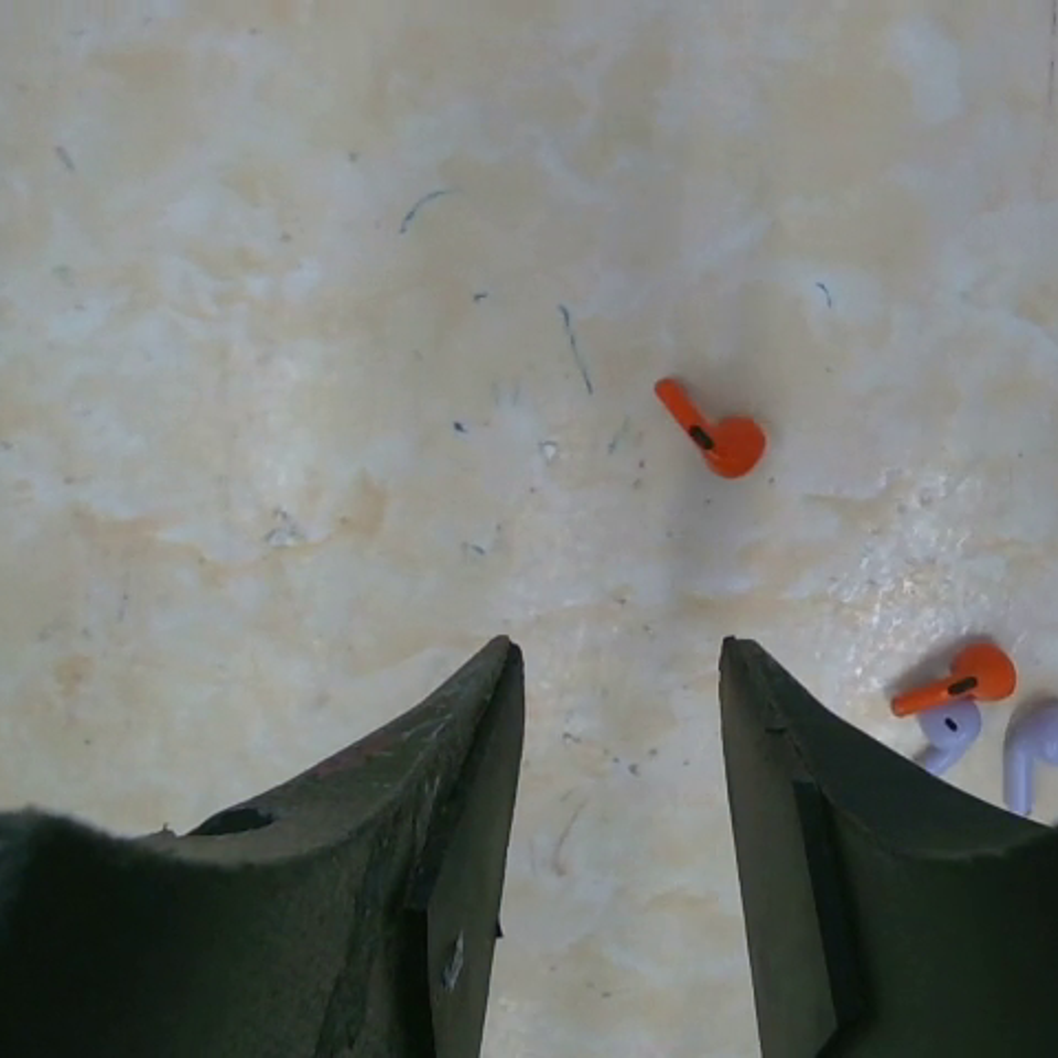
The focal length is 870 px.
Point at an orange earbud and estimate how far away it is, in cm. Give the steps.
Location: (732, 441)
Edge pixels: (671, 414), (759, 459)
Size in the image = sqrt((759 - 671)^2 + (459 - 414)^2) = 99 px
Real size ≈ 2.6 cm
Distance from the camera = focal length * real size / size in the image = 870 * 2.6 / 99 = 22.8 cm
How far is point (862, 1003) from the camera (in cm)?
6.7
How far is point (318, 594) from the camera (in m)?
0.252
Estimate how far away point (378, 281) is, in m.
0.233
